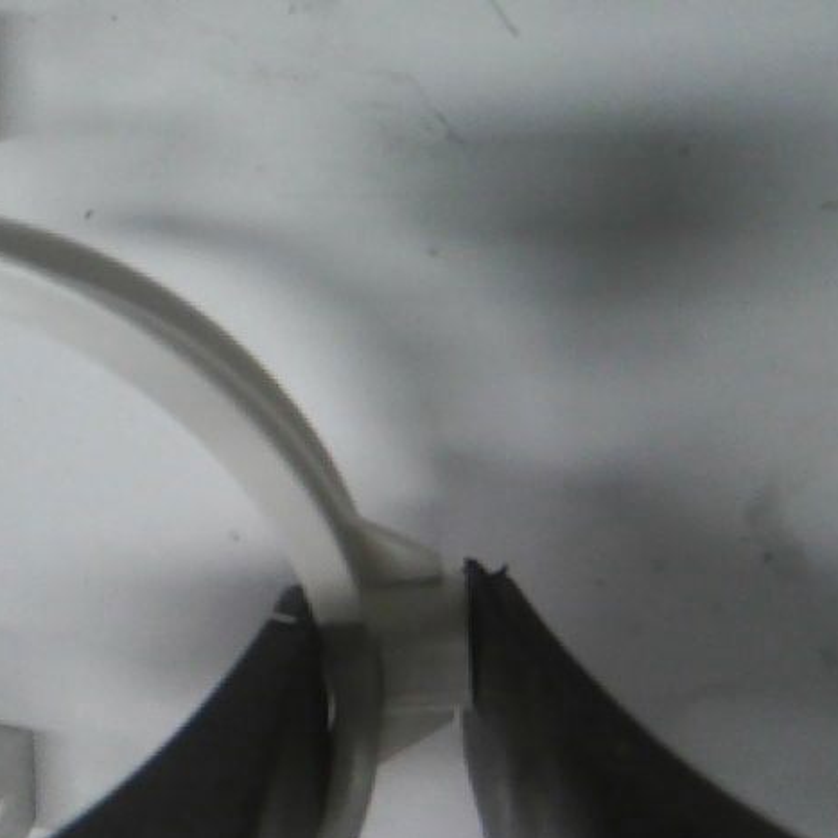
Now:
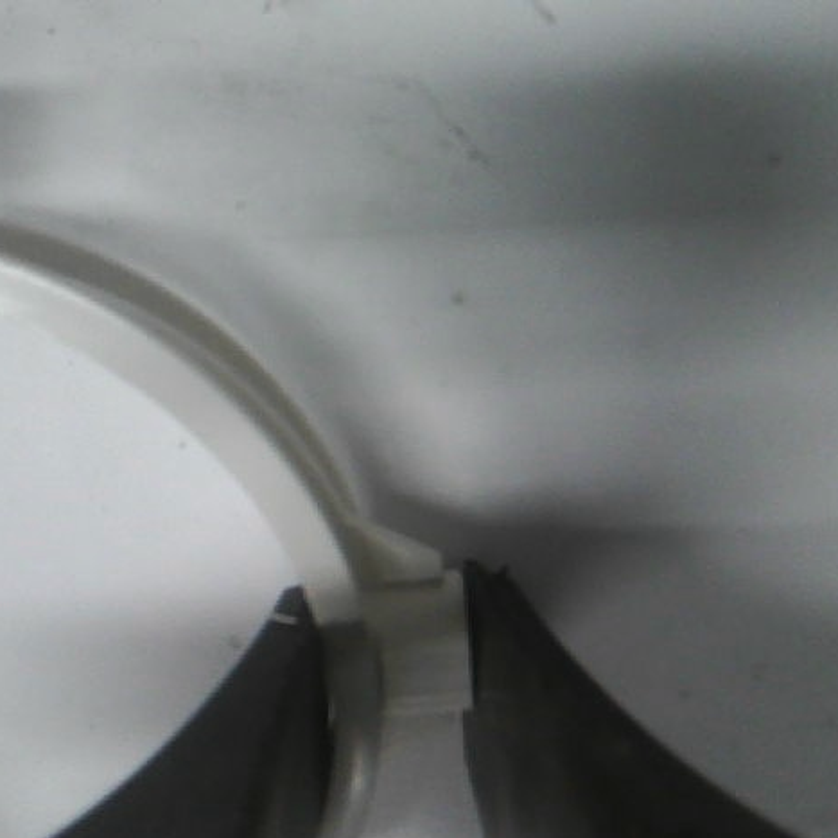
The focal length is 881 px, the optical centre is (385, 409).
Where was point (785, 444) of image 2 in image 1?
[686, 379]
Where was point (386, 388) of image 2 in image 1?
[372, 324]
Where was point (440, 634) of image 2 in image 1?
moved
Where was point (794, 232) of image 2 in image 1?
[698, 211]
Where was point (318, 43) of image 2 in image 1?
[330, 41]
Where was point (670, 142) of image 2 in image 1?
[605, 135]
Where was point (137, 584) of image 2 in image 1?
[154, 482]
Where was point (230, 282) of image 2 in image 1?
[248, 231]
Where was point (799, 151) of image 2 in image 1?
[703, 148]
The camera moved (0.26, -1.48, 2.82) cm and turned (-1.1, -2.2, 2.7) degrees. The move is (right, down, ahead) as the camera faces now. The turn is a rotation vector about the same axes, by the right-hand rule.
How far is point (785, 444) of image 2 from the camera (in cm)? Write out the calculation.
In image 1: (686, 379)
Lens distortion: small
With the camera's turn undone = (686, 379) rotated by (1.1, 2.2, -2.7) degrees = (722, 346)
Parallax in y = 346 - 444 = -98 px
Pixels from centre = 346 - 409 = -63 px
Depth = (focal length * move down - pixels from centre * move ahead) / parallax = (881 * (-1.48) - (-63) * 2.82) / (-98) = (-1303.88 - (-177.66)) / (-98) = -1126.22 / (-98) = 11.5 cm
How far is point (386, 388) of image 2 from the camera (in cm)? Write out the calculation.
In image 1: (372, 324)
Lens distortion: small
With the camera's turn undone = (372, 324) rotated by (1.1, 2.2, -2.7) degrees = (401, 307)
Parallax in y = 307 - 388 = -81 px
Pixels from centre = 307 - 409 = -102 px
Depth = (focal length * move down - pixels from centre * move ahead) / parallax = (881 * (-1.48) - (-102) * 2.82) / (-81) = (-1303.88 - (-287.64)) / (-81) = -1016.24 / (-81) = 12.5 cm
